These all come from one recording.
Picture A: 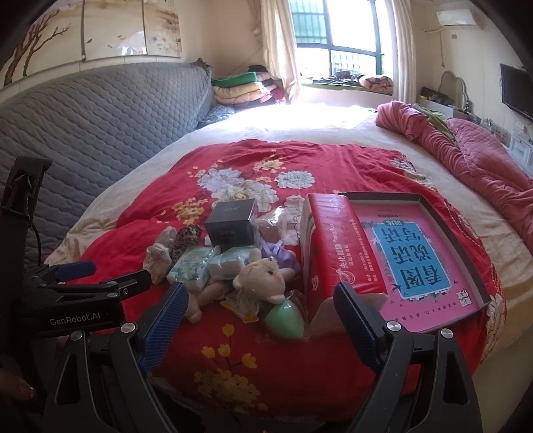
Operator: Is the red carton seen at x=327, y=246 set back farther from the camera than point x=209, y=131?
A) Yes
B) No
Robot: B) No
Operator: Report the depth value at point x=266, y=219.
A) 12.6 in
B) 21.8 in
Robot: A) 12.6 in
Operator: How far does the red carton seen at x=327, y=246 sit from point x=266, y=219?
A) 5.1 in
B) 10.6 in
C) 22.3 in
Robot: A) 5.1 in
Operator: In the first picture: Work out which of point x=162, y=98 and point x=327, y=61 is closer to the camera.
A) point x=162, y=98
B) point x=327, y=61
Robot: A) point x=162, y=98
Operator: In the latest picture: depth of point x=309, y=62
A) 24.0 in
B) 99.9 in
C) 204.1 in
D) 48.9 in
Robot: B) 99.9 in
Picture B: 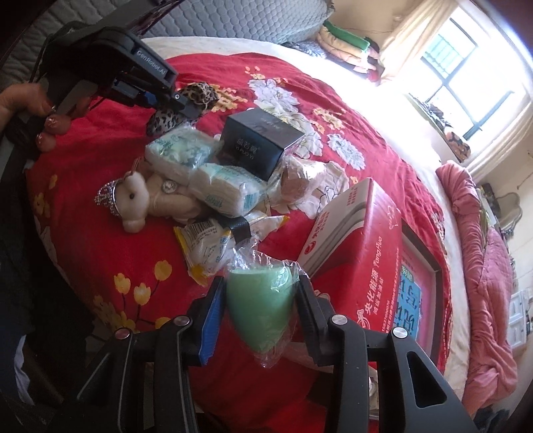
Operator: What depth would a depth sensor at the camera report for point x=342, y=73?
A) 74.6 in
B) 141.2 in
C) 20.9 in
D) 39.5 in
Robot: D) 39.5 in
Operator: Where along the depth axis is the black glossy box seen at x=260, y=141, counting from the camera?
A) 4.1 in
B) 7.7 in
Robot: B) 7.7 in
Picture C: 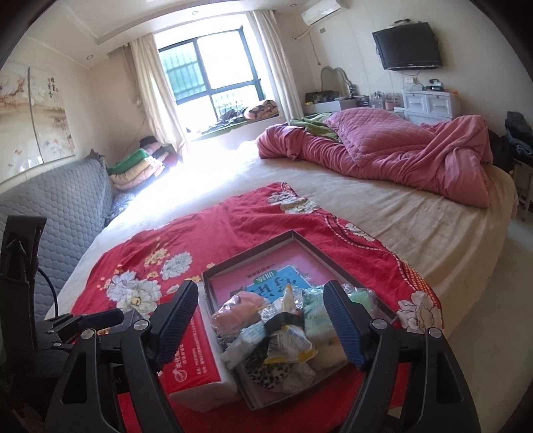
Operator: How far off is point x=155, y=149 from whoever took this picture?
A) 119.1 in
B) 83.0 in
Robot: B) 83.0 in
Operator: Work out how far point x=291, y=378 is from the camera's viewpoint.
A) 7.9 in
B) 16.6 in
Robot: A) 7.9 in
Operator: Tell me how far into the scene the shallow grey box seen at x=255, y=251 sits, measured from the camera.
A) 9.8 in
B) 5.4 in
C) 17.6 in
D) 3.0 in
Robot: C) 17.6 in
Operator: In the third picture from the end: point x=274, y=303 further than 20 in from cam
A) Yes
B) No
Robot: B) No
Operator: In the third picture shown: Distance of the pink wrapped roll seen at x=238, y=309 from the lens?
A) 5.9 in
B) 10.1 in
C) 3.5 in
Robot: B) 10.1 in
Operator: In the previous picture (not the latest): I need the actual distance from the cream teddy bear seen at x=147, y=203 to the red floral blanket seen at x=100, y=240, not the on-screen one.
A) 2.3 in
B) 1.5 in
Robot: A) 2.3 in
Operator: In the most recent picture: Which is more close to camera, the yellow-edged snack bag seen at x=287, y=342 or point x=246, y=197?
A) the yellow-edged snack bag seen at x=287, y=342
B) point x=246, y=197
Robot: A) the yellow-edged snack bag seen at x=287, y=342
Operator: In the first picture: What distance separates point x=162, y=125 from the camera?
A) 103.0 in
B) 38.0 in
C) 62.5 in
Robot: B) 38.0 in
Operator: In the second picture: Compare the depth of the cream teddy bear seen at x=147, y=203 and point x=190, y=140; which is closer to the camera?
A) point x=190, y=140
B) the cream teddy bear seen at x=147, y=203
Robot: B) the cream teddy bear seen at x=147, y=203
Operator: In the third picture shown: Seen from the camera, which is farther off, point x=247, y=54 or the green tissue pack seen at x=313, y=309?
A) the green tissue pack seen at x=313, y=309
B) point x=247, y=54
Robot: B) point x=247, y=54
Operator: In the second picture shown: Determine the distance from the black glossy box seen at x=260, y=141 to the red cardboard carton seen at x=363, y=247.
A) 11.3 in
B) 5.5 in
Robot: B) 5.5 in
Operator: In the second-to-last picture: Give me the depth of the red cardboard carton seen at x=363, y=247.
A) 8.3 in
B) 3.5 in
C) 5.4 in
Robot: C) 5.4 in
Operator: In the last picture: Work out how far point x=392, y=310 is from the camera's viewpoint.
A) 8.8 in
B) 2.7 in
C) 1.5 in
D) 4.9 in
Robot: A) 8.8 in
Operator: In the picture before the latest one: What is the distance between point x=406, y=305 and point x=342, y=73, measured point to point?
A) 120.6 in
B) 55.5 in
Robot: B) 55.5 in
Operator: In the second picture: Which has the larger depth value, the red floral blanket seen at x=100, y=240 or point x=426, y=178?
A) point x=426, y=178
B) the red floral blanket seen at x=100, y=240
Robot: A) point x=426, y=178
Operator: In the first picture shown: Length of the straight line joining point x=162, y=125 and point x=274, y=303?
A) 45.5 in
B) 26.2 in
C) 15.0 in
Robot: A) 45.5 in
